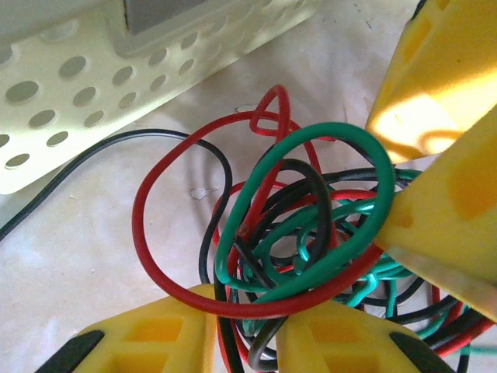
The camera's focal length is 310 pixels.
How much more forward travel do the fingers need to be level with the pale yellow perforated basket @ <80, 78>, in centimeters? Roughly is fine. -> 3
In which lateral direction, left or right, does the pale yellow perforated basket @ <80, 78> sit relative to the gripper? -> left
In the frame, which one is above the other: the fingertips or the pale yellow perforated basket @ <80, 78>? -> the pale yellow perforated basket @ <80, 78>
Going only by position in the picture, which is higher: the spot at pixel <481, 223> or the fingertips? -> the spot at pixel <481, 223>
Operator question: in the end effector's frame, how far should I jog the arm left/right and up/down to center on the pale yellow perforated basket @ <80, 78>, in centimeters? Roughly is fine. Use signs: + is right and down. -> (-5, -6)
